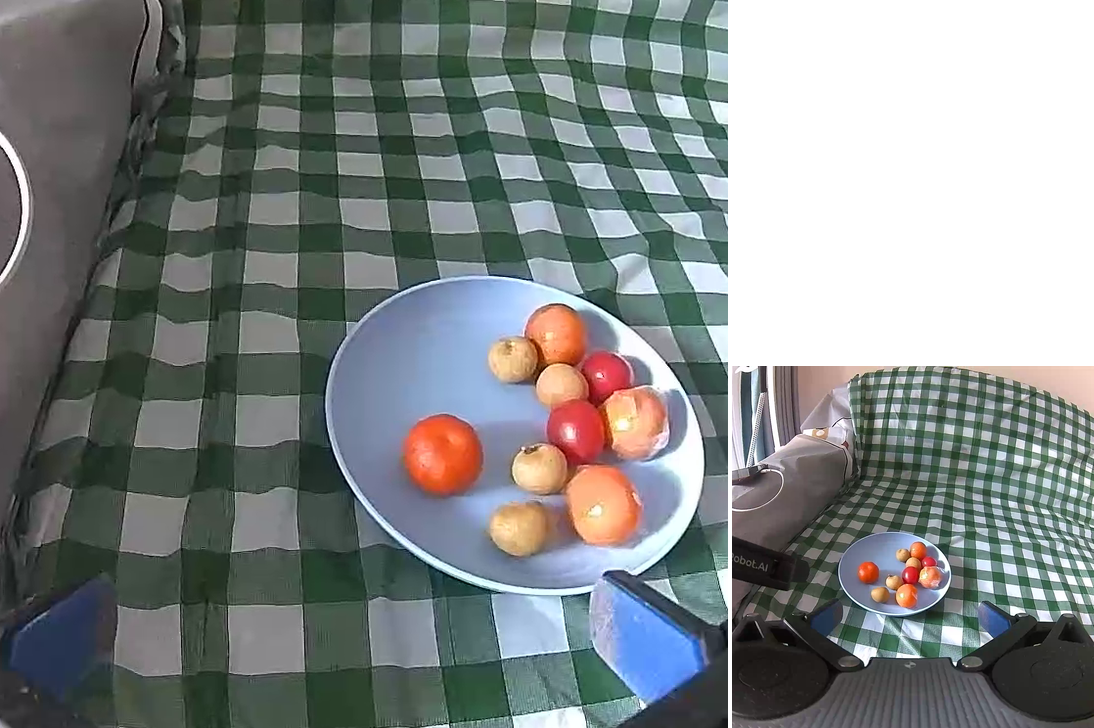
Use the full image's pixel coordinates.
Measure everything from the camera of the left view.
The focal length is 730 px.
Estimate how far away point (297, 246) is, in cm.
43.9
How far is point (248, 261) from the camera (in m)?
0.428
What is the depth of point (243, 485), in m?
0.331
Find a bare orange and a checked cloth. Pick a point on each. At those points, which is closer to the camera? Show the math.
Bare orange: pixel (442, 453), depth: about 32.0 cm
Checked cloth: pixel (672, 91), depth: about 59.2 cm
Comparison: 32.0 < 59.2
Closer: bare orange
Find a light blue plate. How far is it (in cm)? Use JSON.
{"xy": [408, 355], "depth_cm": 37.7}
